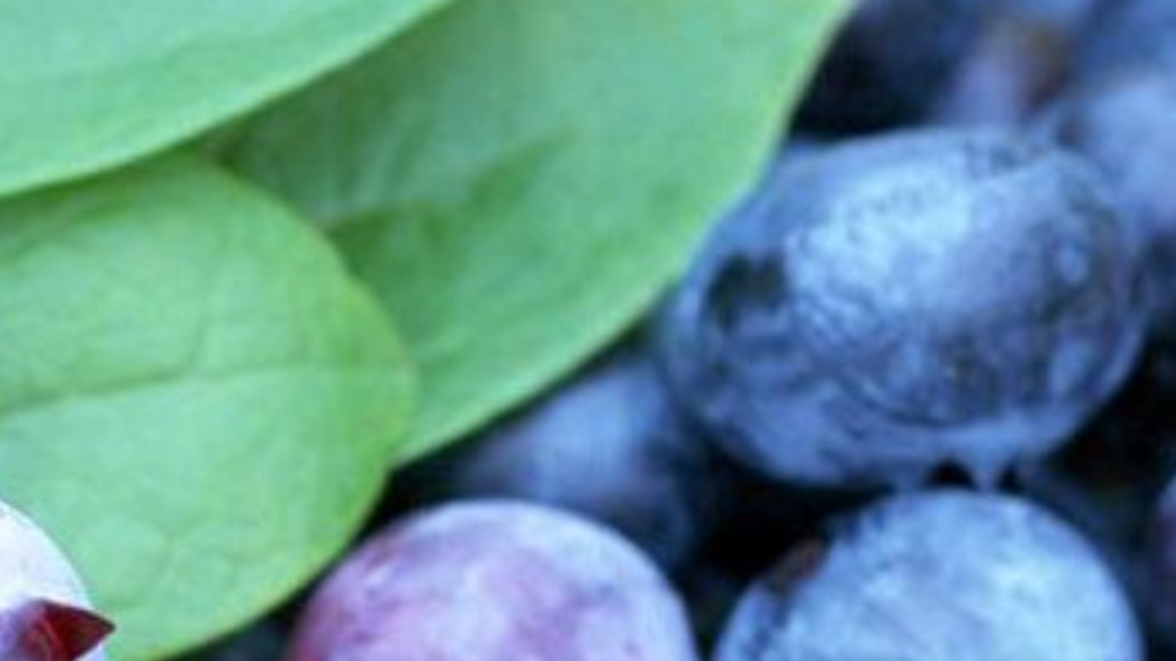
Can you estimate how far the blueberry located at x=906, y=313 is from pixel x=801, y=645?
0.011 m
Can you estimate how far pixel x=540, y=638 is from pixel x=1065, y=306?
0.020 m
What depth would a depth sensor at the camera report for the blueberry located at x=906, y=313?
0.187 m
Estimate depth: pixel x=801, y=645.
0.186 m
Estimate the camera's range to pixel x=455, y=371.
0.199 m
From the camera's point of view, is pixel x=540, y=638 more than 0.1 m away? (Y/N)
Y
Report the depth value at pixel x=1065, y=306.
0.188 m
